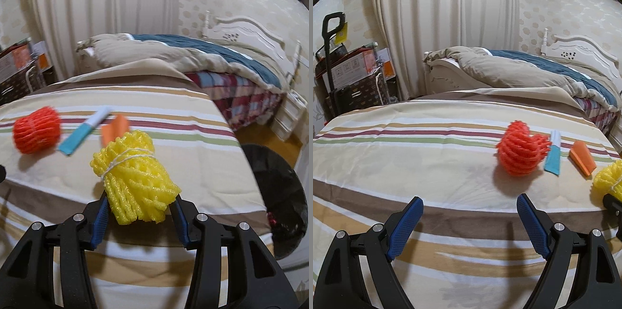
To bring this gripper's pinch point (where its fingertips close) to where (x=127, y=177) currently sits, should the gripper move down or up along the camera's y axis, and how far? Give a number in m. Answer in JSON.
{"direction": "up", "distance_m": 0.021}

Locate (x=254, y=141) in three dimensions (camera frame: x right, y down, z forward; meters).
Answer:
(0.962, -0.123, 1.173)

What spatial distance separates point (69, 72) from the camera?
4.599ft

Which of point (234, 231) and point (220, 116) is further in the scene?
point (220, 116)

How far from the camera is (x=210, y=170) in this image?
0.152 meters

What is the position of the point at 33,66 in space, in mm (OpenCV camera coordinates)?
(-1047, -794, 784)

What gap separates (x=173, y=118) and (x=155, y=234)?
0.157 meters

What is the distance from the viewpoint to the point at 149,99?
0.790 ft

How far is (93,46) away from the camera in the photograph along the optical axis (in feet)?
2.064

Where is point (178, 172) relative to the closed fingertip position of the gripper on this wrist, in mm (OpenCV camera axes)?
(35, -17, 19)

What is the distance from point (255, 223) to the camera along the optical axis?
110 millimetres

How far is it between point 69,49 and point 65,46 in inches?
2.93

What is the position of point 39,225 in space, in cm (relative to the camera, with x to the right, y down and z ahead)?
(-6.2, 4.0, 5.5)

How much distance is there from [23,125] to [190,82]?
12.35 inches

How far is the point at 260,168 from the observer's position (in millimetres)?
300

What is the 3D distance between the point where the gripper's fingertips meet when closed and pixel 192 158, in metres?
0.070

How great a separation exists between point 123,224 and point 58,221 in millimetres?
73

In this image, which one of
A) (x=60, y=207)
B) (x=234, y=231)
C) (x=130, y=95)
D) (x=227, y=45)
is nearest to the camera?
(x=234, y=231)

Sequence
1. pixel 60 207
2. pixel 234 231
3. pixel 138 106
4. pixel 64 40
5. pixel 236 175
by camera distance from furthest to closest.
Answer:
1. pixel 64 40
2. pixel 138 106
3. pixel 236 175
4. pixel 60 207
5. pixel 234 231

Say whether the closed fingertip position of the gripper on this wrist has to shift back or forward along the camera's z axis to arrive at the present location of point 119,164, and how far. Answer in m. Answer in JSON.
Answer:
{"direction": "back", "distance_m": 0.034}

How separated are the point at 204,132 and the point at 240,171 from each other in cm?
7.2

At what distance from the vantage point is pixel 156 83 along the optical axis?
0.278m

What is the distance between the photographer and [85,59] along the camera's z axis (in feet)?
3.377

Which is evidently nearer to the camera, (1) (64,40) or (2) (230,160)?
(2) (230,160)

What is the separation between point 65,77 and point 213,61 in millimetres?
1785

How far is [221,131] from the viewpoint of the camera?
7.76 inches

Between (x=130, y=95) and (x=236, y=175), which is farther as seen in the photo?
(x=130, y=95)
